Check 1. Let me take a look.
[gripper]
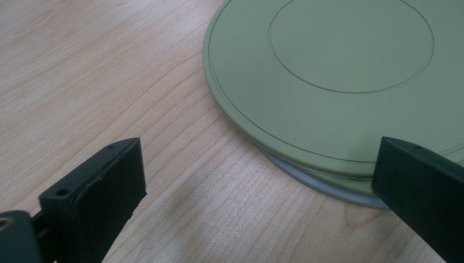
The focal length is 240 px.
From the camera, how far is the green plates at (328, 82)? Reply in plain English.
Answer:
Roughly 120 mm.
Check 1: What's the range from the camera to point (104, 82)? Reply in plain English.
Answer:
Depth: 158 mm.
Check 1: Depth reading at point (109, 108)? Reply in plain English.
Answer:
147 mm or so.
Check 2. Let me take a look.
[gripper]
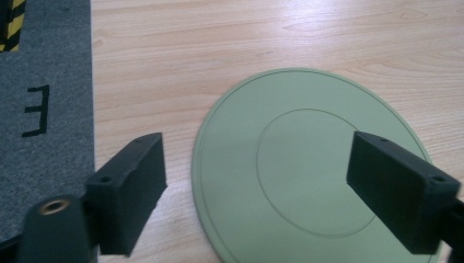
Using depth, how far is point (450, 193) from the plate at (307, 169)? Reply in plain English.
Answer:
Around 93 mm, point to point.
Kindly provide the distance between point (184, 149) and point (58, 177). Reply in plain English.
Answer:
~846 mm
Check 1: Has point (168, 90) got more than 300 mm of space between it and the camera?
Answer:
no
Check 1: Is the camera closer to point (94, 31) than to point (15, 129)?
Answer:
no
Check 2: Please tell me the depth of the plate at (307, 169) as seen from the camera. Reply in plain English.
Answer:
156 mm or so.
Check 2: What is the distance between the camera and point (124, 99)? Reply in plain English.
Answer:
171 mm or so.
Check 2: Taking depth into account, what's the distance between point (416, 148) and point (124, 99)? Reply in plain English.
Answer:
I get 209 mm.
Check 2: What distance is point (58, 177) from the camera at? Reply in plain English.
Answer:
It's roughly 786 mm from the lens.
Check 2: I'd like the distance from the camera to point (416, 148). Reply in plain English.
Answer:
It's 165 mm away.
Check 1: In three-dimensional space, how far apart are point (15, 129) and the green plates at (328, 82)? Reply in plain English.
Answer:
Around 189 mm.
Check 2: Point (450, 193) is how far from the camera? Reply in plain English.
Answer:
Approximately 64 mm.
